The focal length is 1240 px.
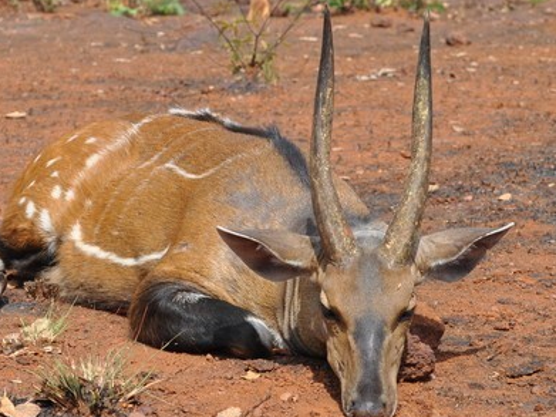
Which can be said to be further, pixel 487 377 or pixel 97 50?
pixel 97 50

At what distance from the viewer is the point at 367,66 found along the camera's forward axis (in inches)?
498

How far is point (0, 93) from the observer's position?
11.6 m

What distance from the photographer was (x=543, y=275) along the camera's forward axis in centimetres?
627

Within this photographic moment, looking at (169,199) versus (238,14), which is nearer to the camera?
(169,199)

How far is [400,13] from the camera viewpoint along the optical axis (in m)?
15.9

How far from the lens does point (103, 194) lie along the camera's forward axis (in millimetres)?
6547

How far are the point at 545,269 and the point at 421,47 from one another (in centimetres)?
197

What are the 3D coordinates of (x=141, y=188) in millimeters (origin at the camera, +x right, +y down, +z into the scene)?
(-698, -102, 6336)

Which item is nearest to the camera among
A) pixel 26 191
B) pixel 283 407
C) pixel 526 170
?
pixel 283 407

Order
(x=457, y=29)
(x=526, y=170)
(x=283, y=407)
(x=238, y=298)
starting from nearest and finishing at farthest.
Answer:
(x=283, y=407)
(x=238, y=298)
(x=526, y=170)
(x=457, y=29)

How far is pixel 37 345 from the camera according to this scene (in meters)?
5.25

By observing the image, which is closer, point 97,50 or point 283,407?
point 283,407

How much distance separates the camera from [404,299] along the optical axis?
4.61 m

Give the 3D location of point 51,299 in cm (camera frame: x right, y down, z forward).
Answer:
(-113, 46, 618)

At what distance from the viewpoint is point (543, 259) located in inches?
257

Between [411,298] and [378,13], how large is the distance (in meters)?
11.7

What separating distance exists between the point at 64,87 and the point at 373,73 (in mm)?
2997

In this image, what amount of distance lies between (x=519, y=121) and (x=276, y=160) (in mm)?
4441

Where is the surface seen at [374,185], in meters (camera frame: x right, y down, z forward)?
(0.62, -0.15, 8.06)

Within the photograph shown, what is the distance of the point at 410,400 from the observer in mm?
4630

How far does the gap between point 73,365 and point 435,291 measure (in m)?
2.07

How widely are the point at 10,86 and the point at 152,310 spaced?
7.03 meters
